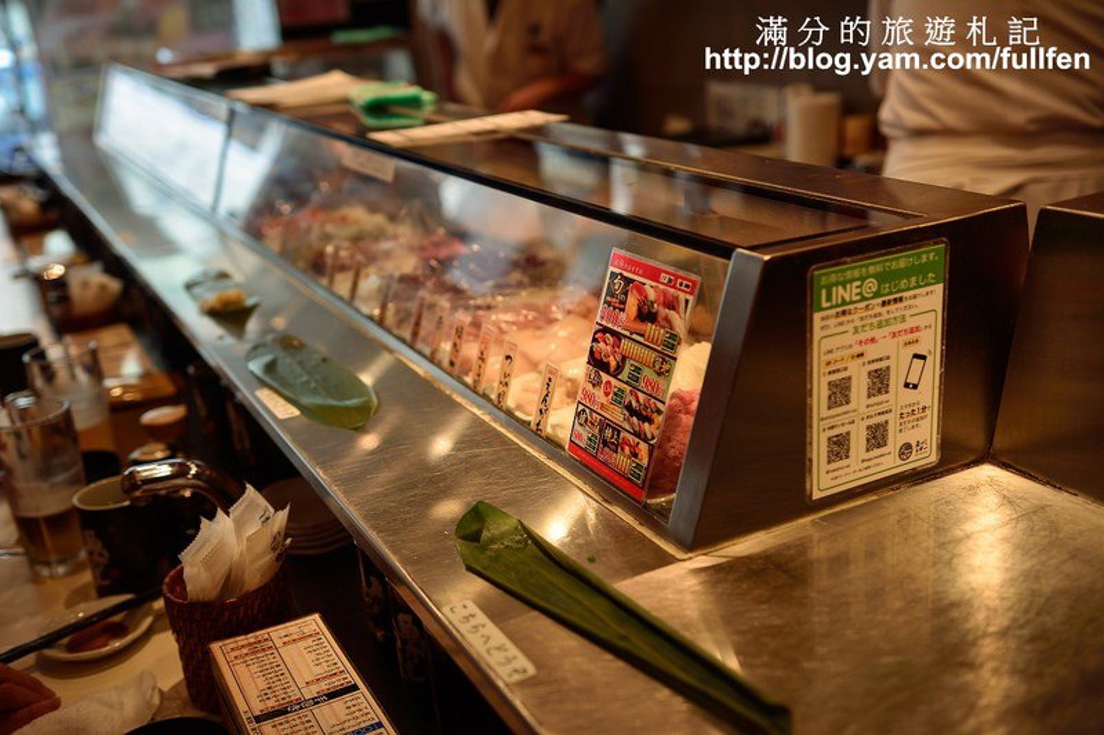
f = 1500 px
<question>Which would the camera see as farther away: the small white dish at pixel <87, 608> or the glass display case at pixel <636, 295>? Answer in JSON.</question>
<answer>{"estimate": "small white dish"}</answer>
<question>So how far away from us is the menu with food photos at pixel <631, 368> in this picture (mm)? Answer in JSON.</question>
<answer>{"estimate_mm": 1236}</answer>
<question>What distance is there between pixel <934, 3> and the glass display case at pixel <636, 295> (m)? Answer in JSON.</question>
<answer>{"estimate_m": 0.903}</answer>
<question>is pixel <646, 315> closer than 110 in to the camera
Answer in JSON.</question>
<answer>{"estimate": true}</answer>
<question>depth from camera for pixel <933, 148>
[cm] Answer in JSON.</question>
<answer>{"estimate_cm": 201.7}</answer>
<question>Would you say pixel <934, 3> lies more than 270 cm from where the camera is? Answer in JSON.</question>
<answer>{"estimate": false}</answer>
